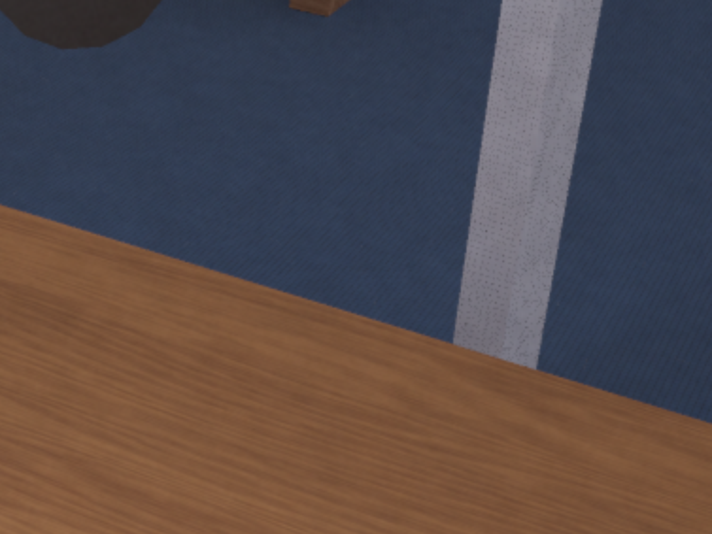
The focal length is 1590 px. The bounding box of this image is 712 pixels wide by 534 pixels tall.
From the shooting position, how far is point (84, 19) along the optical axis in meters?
0.85

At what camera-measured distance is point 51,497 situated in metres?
0.86

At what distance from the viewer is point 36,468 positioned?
881 millimetres

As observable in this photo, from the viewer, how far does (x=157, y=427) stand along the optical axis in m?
0.93
